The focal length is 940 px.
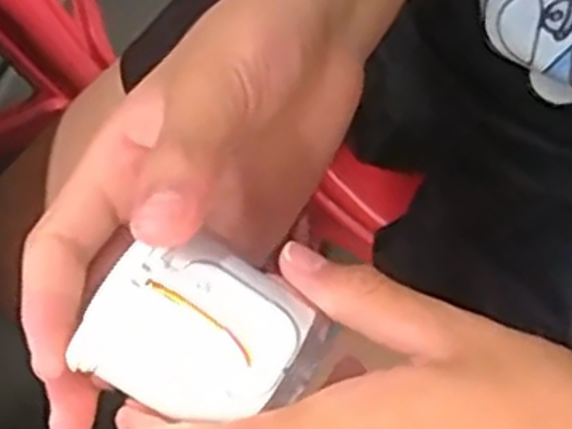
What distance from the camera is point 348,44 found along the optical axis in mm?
354

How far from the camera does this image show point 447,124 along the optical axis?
574mm

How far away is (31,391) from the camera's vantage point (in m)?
1.160

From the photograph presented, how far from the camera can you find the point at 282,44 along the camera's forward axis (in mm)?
319

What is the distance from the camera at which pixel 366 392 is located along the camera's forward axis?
0.857ft

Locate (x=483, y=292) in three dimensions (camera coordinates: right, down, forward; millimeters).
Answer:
(117, 46, 556)

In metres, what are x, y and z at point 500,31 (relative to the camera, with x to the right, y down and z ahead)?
(0.106, -0.091, 0.464)

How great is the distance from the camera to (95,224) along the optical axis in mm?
316

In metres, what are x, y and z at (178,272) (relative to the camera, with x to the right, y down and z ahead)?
(-0.031, 0.017, 0.274)

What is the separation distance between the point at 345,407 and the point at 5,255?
940mm

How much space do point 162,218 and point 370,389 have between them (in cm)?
7.6

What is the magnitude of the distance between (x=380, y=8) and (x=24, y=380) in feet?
3.028

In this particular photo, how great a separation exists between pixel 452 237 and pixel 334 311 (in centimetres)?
29.8

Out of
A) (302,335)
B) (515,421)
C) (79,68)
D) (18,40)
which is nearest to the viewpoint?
(515,421)

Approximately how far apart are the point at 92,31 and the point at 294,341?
0.848m

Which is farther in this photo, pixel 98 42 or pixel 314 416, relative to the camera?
pixel 98 42

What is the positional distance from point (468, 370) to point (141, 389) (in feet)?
0.311

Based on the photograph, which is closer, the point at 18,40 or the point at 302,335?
the point at 302,335

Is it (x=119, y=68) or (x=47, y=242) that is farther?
(x=119, y=68)

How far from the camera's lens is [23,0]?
0.913m

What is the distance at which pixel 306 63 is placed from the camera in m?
0.327

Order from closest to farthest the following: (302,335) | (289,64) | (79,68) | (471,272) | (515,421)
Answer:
(515,421) < (302,335) < (289,64) < (471,272) < (79,68)

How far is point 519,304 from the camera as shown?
0.538 m
